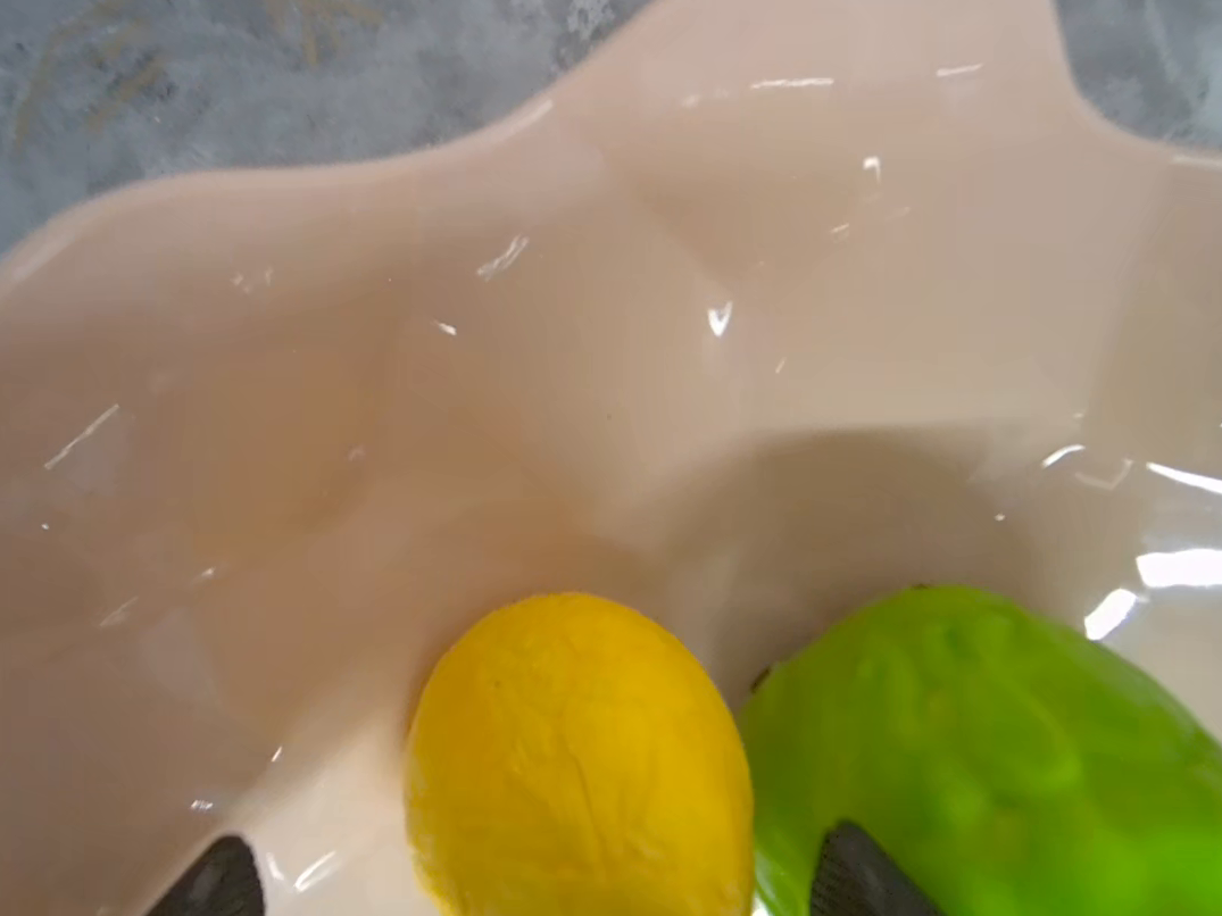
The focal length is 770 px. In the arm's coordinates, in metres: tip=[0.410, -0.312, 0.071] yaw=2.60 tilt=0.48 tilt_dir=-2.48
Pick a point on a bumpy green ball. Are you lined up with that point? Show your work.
Bumpy green ball: pixel (962, 731)
Where the gripper would land: (529, 880)
Error right in the image ≈ 0.055 m
Error up in the image ≈ 0.015 m
Image right, in the arm's axes = (cos(yaw), sin(yaw)) = (cos(2.60), sin(2.60)) = (-0.857, 0.516)
Image up, in the arm's axes = (-sin(yaw), cos(yaw)) = (-0.516, -0.857)
Move = error right * image right + error up * image up = 0.055 * (-0.857, 0.516) + 0.015 * (-0.516, -0.857) = (-0.055, 0.016) m
New position = tip + move = (0.410, -0.312) + (-0.055, 0.016) = (0.355, -0.296) m
Distance to move = sqrt((-0.055)^2 + 0.016^2) = 0.057 m
Lined up (within 0.02 m)? 0.057 >= 0.02, so no
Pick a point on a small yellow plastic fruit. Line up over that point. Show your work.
Small yellow plastic fruit: pixel (575, 759)
Where the gripper would land: (529, 880)
Error right in the image ≈ 0.007 m
Error up in the image ≈ 0.012 m
Image right, in the arm's axes = (cos(yaw), sin(yaw)) = (cos(2.60), sin(2.60)) = (-0.857, 0.516)
Image up, in the arm's axes = (-sin(yaw), cos(yaw)) = (-0.516, -0.857)
Move = error right * image right + error up * image up = 0.007 * (-0.857, 0.516) + 0.012 * (-0.516, -0.857) = (-0.012, -0.007) m
New position = tip + move = (0.410, -0.312) + (-0.012, -0.007) = (0.398, -0.319) m
Distance to move = sqrt((-0.012)^2 + (-0.007)^2) = 0.014 m
Lined up to begin with (within 0.02 m)? 0.014 < 0.02, so yes
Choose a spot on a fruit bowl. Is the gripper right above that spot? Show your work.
Fruit bowl: pixel (803, 327)
Where the gripper would land: (529, 880)
Error right in the image ≈ 0.049 m
Error up in the image ≈ 0.066 m
Image right, in the arm's axes = (cos(yaw), sin(yaw)) = (cos(2.60), sin(2.60)) = (-0.857, 0.516)
Image up, in the arm's axes = (-sin(yaw), cos(yaw)) = (-0.516, -0.857)
Move = error right * image right + error up * image up = 0.049 * (-0.857, 0.516) + 0.066 * (-0.516, -0.857) = (-0.076, -0.031) m
New position = tip + move = (0.410, -0.312) + (-0.076, -0.031) = (0.334, -0.343) m
Distance to move = sqrt((-0.076)^2 + (-0.031)^2) = 0.082 m
Lined up (within 0.02 m)? 0.082 >= 0.02, so no
